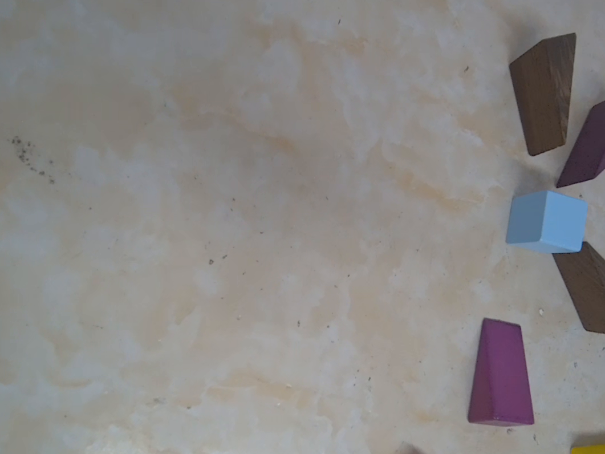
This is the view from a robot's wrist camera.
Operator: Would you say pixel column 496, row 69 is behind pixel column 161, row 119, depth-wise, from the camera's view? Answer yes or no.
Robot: Yes.
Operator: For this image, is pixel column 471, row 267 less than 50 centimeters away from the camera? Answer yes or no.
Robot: Yes.
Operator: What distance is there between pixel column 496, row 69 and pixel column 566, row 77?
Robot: 4.1 centimeters.
